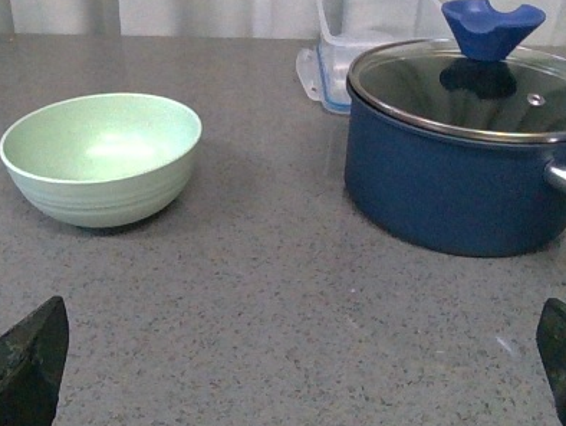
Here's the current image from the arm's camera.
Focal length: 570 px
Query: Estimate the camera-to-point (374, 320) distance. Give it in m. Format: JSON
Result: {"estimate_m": 0.32}
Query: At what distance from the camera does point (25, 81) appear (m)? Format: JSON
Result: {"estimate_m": 0.60}
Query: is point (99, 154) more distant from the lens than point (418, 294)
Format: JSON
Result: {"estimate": true}
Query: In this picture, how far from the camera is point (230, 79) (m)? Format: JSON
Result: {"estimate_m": 0.62}
